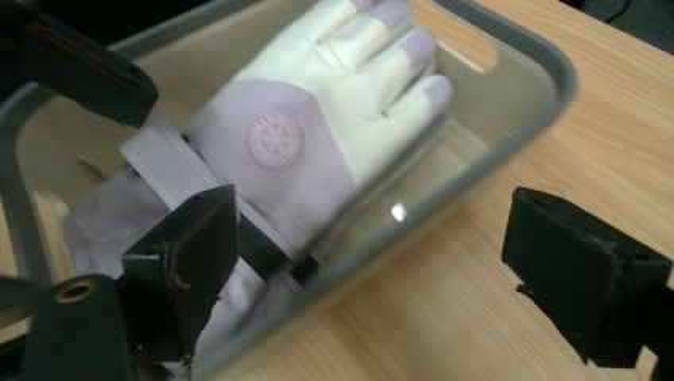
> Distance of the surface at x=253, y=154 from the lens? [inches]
About 6.9 in.
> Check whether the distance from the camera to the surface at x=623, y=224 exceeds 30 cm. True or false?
False.
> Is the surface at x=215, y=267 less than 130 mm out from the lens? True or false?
True.
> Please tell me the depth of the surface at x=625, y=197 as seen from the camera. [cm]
About 23.3 cm.
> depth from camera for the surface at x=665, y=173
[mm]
About 240 mm.
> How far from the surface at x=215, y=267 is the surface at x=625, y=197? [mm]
About 272 mm.
